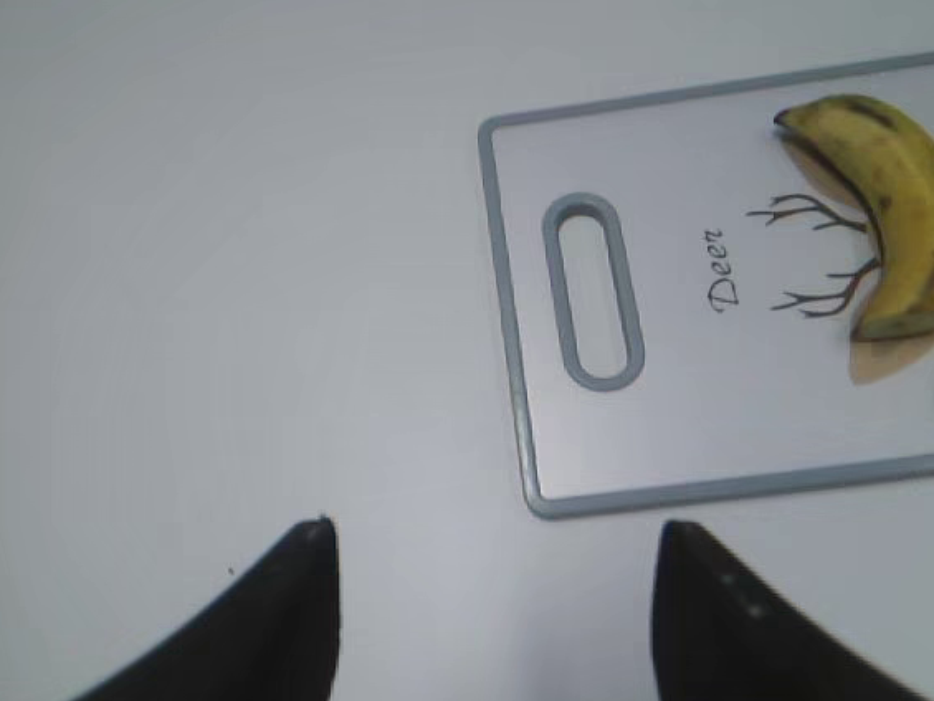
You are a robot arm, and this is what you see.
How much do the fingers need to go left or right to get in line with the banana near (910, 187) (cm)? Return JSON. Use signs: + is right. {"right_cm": 19.2}
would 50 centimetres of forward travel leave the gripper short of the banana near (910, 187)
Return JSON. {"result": false}
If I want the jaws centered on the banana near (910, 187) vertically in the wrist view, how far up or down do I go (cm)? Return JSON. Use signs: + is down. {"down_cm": -1.8}
